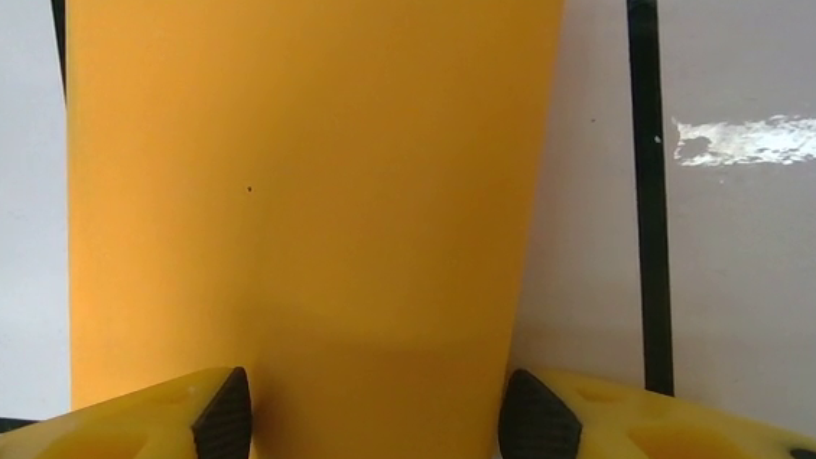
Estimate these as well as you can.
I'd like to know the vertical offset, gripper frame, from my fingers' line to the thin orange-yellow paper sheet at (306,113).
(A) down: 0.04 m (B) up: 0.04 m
(B)
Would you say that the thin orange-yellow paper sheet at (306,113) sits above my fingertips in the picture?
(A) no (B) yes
(B)
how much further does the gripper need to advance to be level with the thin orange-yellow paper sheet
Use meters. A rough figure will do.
0.02 m
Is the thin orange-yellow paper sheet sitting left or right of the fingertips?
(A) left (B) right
(A)
